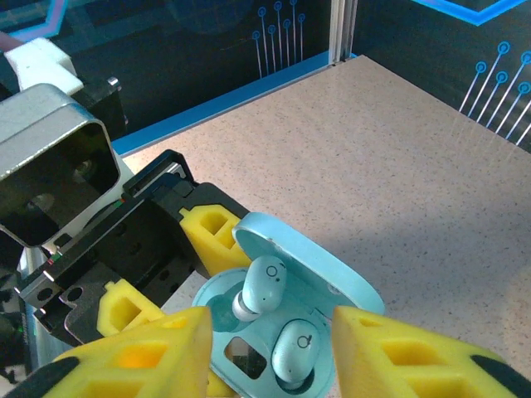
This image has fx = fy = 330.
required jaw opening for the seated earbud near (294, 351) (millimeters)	17
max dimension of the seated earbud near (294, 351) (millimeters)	26
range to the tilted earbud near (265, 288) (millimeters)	117
